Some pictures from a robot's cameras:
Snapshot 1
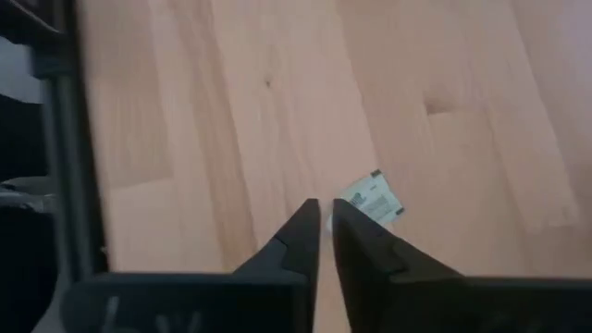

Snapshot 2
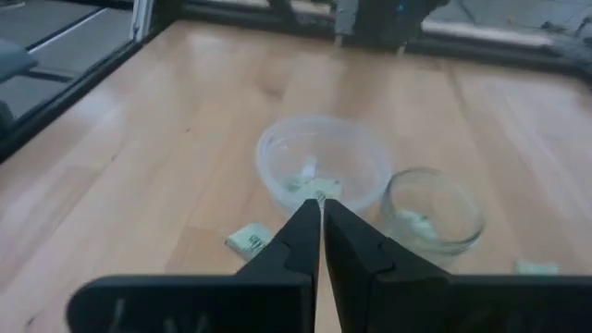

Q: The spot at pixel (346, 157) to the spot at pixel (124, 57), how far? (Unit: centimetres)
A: 35.5 centimetres
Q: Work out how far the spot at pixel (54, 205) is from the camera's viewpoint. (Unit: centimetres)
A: 24.2 centimetres
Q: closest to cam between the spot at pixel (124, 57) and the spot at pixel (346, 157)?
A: the spot at pixel (346, 157)
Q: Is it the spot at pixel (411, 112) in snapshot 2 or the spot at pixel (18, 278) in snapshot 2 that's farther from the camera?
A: the spot at pixel (411, 112) in snapshot 2
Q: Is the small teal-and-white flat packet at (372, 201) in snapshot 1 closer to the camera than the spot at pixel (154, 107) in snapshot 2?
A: yes
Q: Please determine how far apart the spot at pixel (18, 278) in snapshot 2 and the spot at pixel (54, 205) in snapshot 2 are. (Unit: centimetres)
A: 6.2 centimetres
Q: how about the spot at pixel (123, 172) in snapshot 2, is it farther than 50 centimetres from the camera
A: no
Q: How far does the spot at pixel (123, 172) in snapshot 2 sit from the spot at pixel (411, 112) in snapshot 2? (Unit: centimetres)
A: 33.8 centimetres
